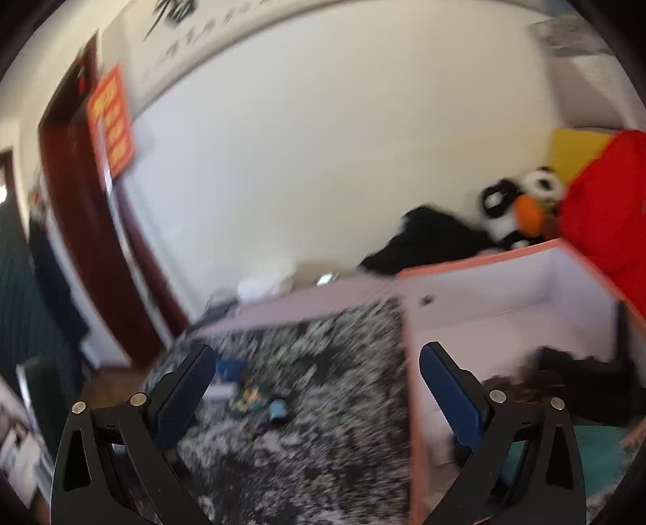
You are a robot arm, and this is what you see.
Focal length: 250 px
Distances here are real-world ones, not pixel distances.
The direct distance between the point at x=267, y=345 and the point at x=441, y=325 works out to 36 cm.
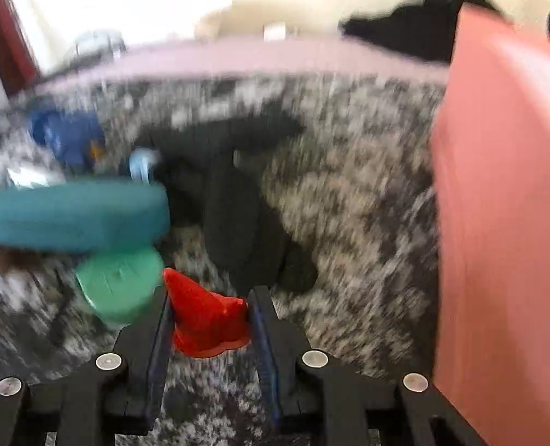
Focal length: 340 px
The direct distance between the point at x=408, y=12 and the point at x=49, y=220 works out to 51 cm.
